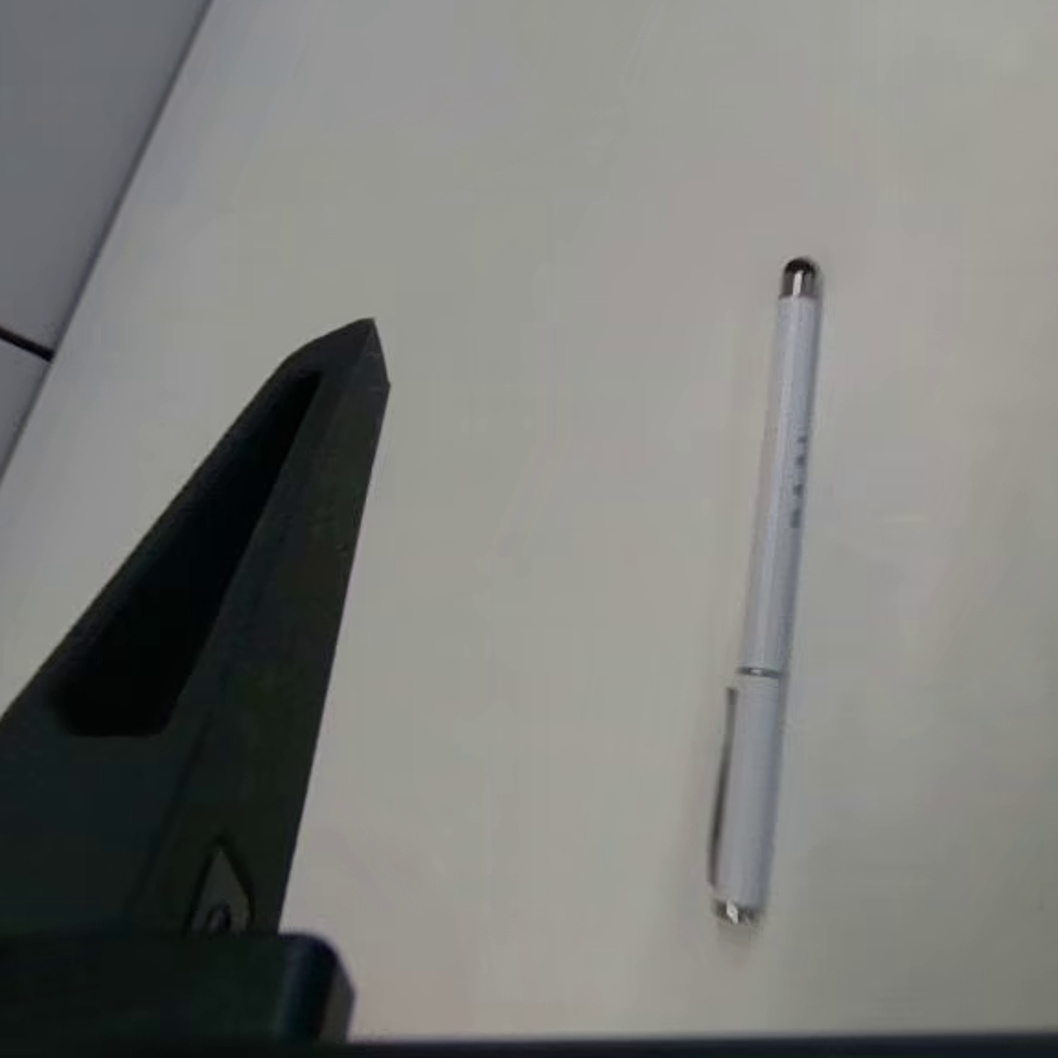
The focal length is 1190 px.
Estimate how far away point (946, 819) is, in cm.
23.1
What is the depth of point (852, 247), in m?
0.27
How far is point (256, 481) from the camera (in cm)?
10.1
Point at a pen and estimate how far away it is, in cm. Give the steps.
Position in the image: (768, 586)
Edges: (735, 922), (796, 259)
Apparent span = sqrt((796 - 735)**2 + (922 - 259)**2) = 666 px
Real span ~ 14.2 cm
Distance = focal length * real span / apparent span = 1190 * 14.2 / 666 = 25.4 cm
